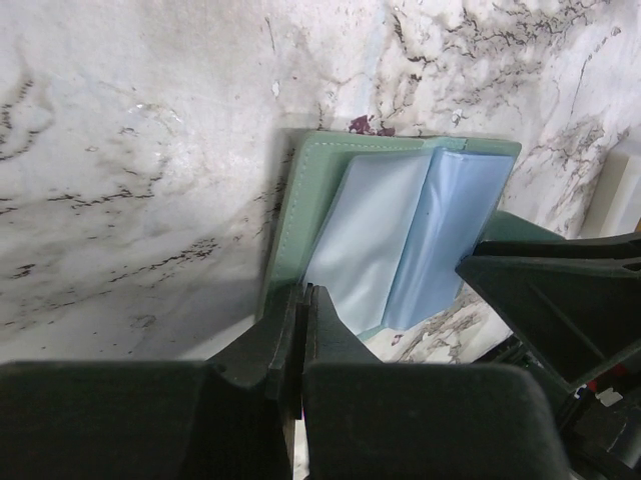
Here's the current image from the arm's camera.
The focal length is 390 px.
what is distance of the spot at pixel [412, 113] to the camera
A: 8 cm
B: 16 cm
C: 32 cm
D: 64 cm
B: 16 cm
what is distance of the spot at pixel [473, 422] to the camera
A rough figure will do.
3 cm
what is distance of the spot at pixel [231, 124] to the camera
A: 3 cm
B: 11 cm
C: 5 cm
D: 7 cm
B: 11 cm
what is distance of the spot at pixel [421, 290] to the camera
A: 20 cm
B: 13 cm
A: 20 cm
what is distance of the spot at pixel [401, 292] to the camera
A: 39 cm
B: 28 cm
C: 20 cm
C: 20 cm
